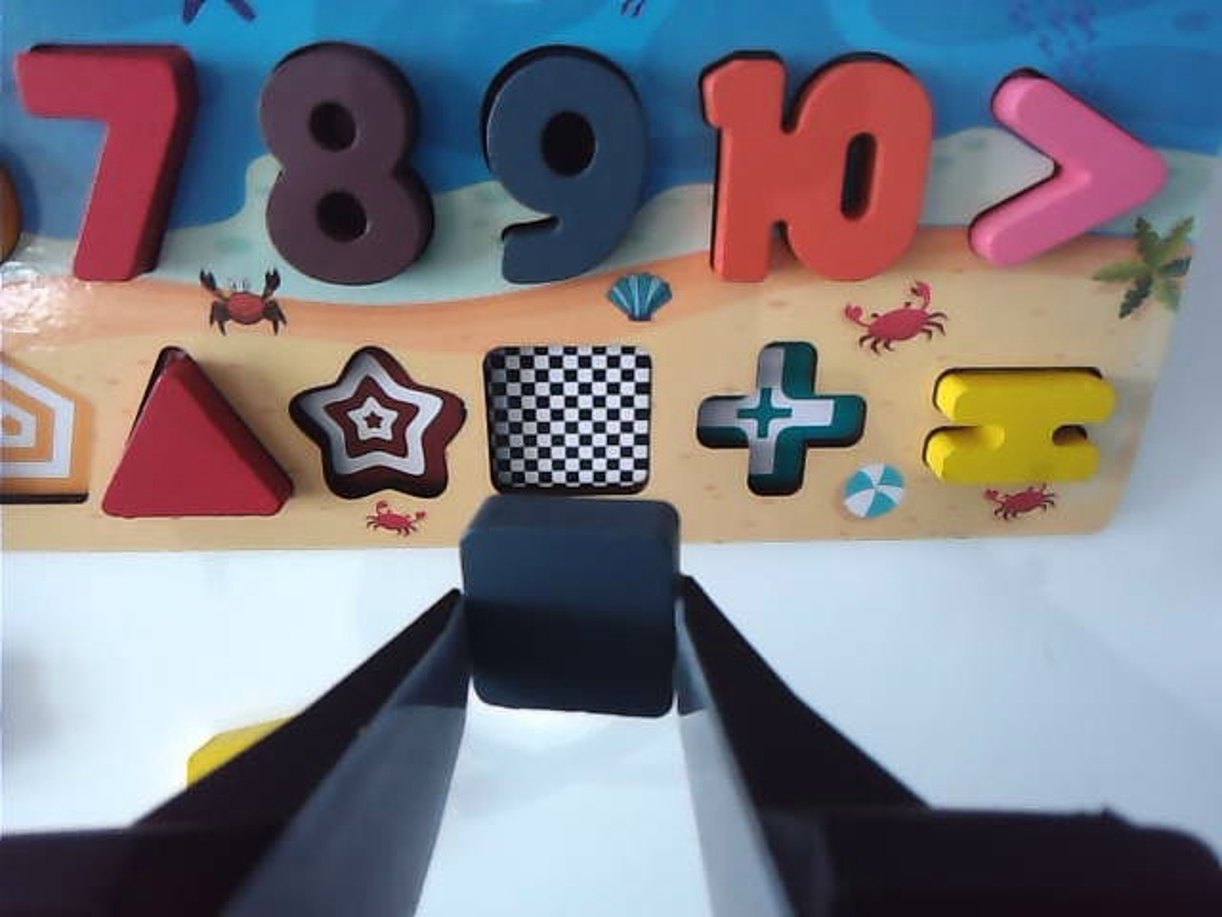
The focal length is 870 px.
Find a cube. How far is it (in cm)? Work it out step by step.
Pixel: (569, 602)
Opposite edges: (563, 711), (573, 500)
Apparent span = sqrt((573 - 563)^2 + (711 - 500)^2) = 211 px
Actual span: about 3.2 cm
Depth = focal length * actual span / apparent span = 870 * 3.2 / 211 = 13.2 cm
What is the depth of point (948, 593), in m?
0.208
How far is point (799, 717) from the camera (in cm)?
8.6
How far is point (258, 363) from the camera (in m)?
0.173
